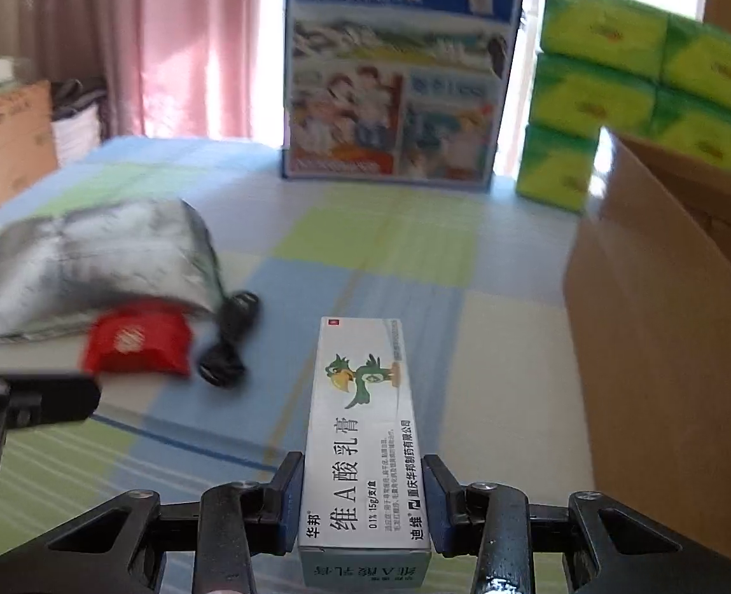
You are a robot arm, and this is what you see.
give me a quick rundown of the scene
A black gripper has a slim white medicine box between its jaws, over a cloth-covered table. Around it are a silver pouch, a dark bundled cord and a brown cardboard box, with stacked green boxes and a large illustrated package further back. Pink curtains hang behind the table.
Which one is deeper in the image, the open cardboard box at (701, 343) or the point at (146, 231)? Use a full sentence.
Out of the point at (146, 231) and the open cardboard box at (701, 343), the one further from the camera is the point at (146, 231).
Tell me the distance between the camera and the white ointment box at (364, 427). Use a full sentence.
Seen from the camera, the white ointment box at (364, 427) lies at a depth of 13.7 centimetres.
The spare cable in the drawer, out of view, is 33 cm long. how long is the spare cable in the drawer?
33 cm
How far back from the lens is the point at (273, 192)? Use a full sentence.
The z-distance from the camera to the point at (273, 192) is 45.2 centimetres.
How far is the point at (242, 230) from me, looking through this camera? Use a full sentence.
In camera coordinates, the point at (242, 230) has a depth of 38.4 centimetres.
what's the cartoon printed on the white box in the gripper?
It's a green bird with a big yellow beak.
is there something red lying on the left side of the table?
Yes, there's a small red packet there.
